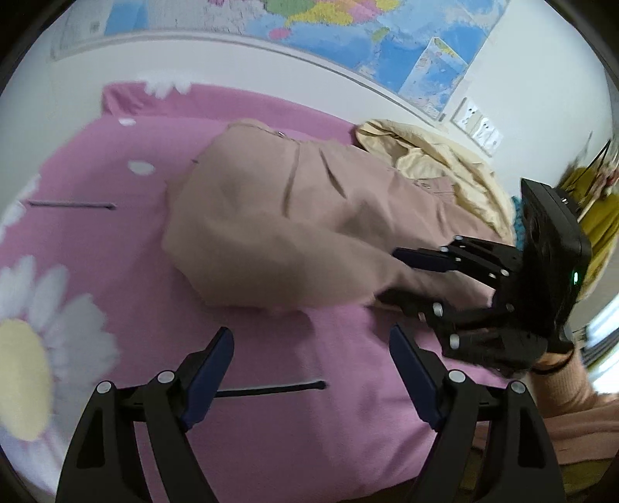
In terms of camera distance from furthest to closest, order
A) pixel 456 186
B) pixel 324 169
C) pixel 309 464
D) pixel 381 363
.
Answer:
pixel 456 186 > pixel 324 169 > pixel 381 363 > pixel 309 464

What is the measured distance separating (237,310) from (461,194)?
0.42m

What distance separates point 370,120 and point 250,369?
0.44m

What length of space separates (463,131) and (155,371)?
0.68 metres

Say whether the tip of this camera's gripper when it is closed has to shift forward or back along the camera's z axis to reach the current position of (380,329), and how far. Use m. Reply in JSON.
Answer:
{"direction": "forward", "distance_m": 0.033}

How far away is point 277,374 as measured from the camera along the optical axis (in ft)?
0.38

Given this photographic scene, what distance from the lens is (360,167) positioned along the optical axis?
24.3cm

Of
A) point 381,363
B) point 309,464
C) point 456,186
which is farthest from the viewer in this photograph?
point 456,186

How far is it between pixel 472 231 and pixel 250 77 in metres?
0.43

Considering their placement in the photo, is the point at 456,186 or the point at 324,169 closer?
the point at 324,169

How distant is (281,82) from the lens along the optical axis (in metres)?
0.31

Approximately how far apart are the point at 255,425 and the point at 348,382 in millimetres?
60

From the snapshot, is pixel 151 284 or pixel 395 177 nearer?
pixel 151 284

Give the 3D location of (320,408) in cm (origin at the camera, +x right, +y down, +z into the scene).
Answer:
(0.6, 7.5, 11.0)

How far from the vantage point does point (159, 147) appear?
195 millimetres

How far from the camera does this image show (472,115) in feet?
1.27

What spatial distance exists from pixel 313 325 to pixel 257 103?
367 mm

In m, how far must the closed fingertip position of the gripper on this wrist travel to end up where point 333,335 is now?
0.02

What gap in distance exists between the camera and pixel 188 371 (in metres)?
0.07

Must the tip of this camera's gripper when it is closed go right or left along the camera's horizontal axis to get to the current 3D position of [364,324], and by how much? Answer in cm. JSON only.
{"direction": "right", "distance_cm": 3.9}

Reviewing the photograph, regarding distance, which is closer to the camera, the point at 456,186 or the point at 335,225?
the point at 335,225

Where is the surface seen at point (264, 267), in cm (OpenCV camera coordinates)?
(-2.1, 0.1, 11.2)

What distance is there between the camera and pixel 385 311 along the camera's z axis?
176 mm

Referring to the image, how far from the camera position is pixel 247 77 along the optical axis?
29.1cm

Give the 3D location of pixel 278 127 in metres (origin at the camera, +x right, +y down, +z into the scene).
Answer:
(-0.052, -0.238, 0.356)

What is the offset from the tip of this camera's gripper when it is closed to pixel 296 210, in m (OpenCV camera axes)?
(-0.008, -0.074, 0.035)

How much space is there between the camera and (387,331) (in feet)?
0.54
